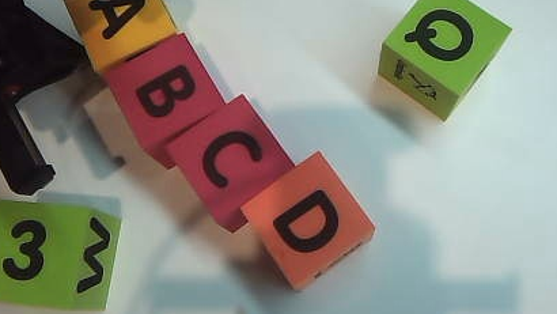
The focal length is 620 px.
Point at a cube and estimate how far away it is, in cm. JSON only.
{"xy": [439, 48], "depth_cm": 33.9}
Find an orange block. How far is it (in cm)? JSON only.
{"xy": [307, 218], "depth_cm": 31.5}
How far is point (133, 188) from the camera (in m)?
0.375
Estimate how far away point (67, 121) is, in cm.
38.9
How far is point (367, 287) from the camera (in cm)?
35.2
